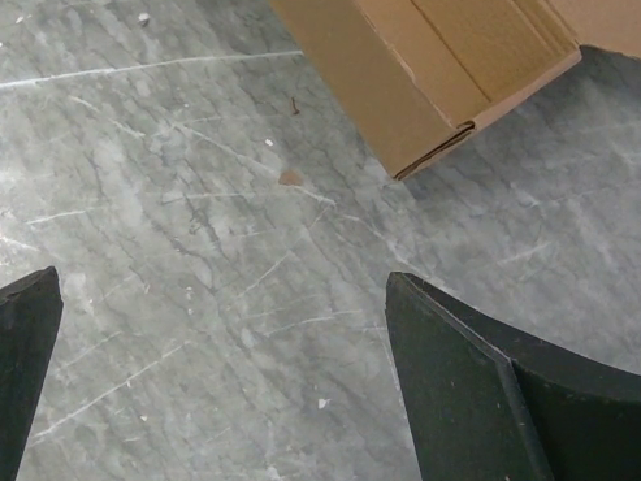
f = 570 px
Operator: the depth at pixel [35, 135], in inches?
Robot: About 11.0 in from the camera.
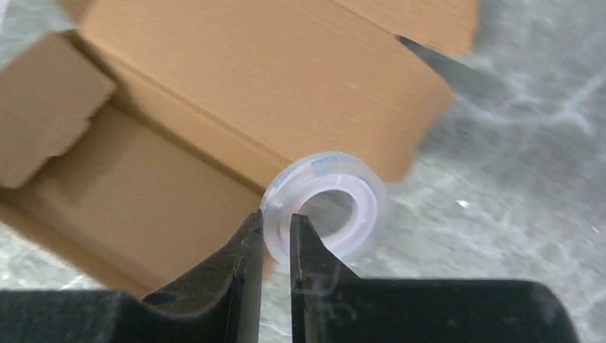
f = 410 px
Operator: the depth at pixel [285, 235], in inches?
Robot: About 6.1 in from the camera.
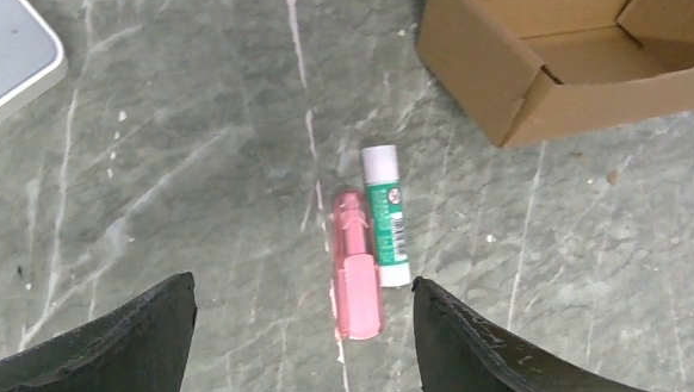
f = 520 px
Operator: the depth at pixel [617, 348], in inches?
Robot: About 15.3 in from the camera.
